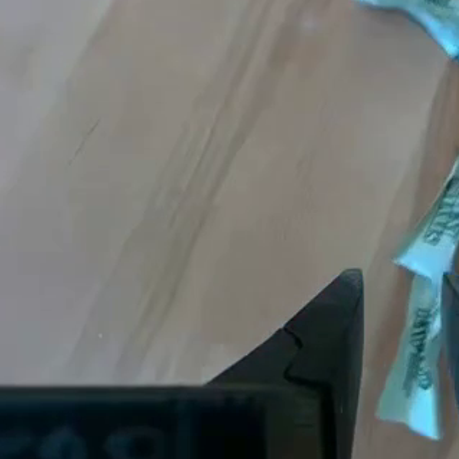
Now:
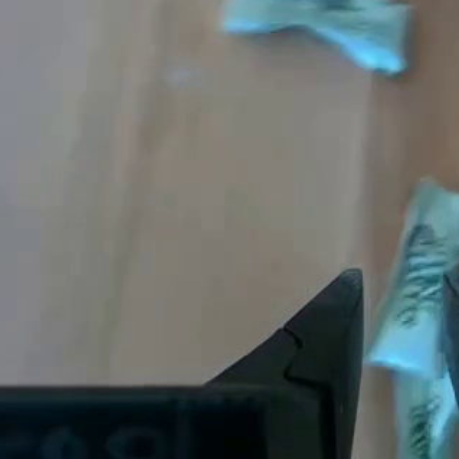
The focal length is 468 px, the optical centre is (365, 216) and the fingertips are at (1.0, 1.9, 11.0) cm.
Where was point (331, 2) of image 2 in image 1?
out of view
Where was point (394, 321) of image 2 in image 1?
[424, 238]
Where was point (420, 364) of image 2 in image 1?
[434, 275]
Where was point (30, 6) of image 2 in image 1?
out of view
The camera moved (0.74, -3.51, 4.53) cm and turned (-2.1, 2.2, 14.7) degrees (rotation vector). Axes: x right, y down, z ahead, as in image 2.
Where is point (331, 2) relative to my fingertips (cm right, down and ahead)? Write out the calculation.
Match in image 1: out of view, so can't triangulate
Depth ≈ 16.0 cm
Right of the camera = (x - centre x) × depth / focal length = (331 - 365) × 16.0 / 468 = -1.2 cm
Down from the camera = (y - centre y) × depth / focal length = (2 - 216) × 16.0 / 468 = -7.3 cm
From the fingertips = (right, down, depth) - fingertips = (-1.2, -7.3, 16.0) - (1.0, 1.9, 11.0) = (-2.2, -9.2, 5.0) cm
Is that point where the fingertips would close? no
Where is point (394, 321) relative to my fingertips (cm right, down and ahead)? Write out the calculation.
Match in image 1: (424, 238)
Lens distortion: small
With the camera's turn undone = (424, 238) rotated by (2.1, -2.2, -14.7) degrees = (407, 208)
Parallax in y = 208 - 321 = -113 px
Pixels from centre = 208 - 216 = -8 px
Depth = (focal length × move down - pixels from centre × move ahead) / parallax = (468 × (-3.51) - (-8) × 4.53) / (-113) = (-1642.68 - (-36.24)) / (-113) = -1606.44 / (-113) = 14.2 cm
Right of the camera = (x - centre x) × depth / focal length = (394 - 365) × 14.2 / 468 = 0.9 cm
Down from the camera = (y - centre y) × depth / focal length = (321 - 216) × 14.2 / 468 = 3.2 cm
From the fingertips = (right, down, depth) - fingertips = (0.9, 3.2, 14.2) - (1.0, 1.9, 11.0) = (-0.1, 1.3, 3.2) cm
Is that point where the fingertips would close? no
